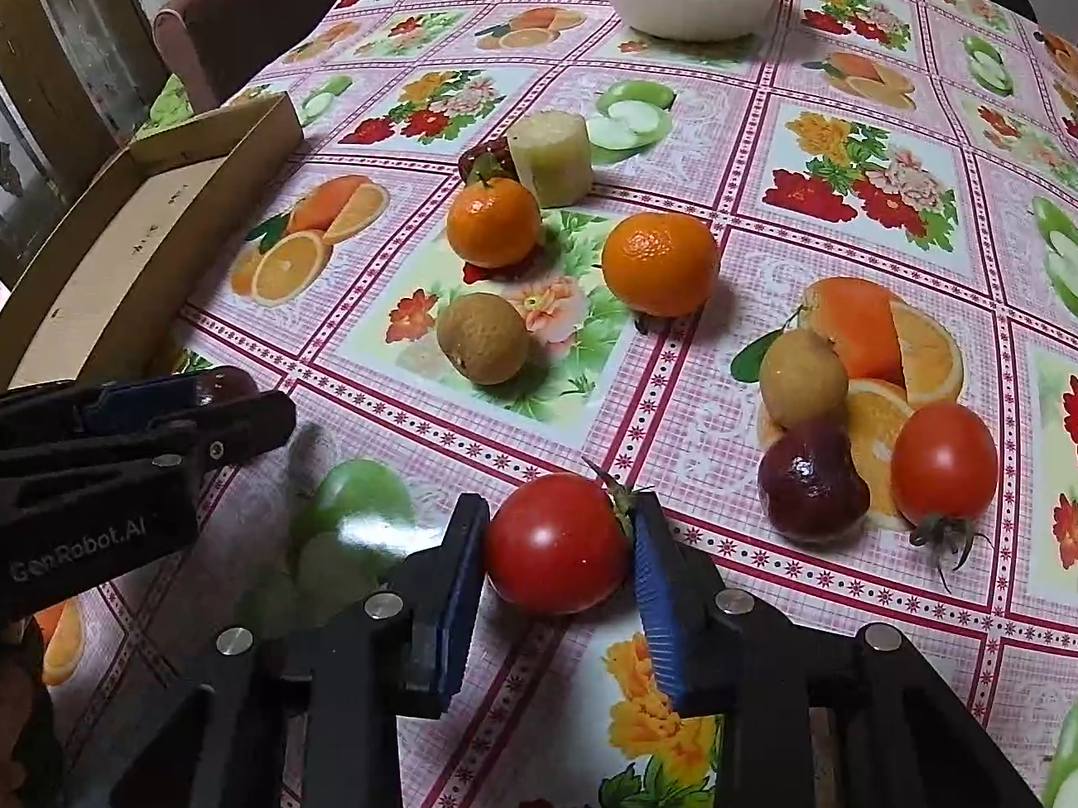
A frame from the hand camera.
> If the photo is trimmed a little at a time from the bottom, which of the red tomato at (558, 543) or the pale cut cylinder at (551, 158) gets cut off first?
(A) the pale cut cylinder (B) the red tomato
B
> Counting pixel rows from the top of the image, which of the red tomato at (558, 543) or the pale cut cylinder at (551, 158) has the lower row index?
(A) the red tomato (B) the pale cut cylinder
B
